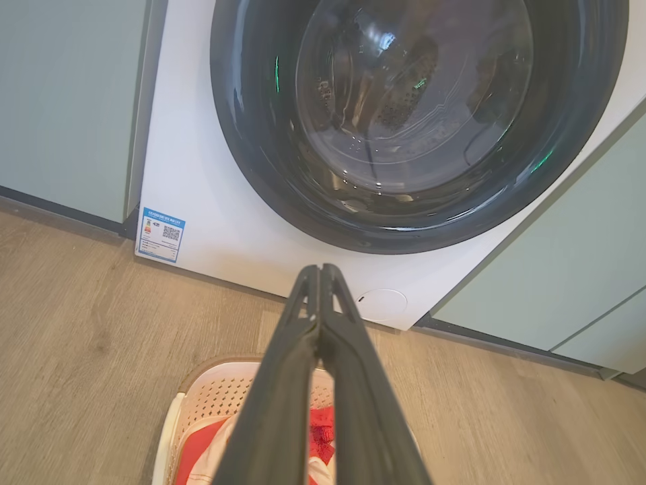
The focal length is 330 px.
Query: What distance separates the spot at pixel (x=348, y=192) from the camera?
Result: 49.5 cm.
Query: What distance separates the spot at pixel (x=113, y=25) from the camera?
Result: 36.9 cm.
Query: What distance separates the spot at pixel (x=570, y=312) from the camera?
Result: 77.3 cm.
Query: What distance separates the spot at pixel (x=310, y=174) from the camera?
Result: 47.3 cm.
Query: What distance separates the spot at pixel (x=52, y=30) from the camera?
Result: 37.0 cm.
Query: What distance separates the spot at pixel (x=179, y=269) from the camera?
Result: 65.8 cm.
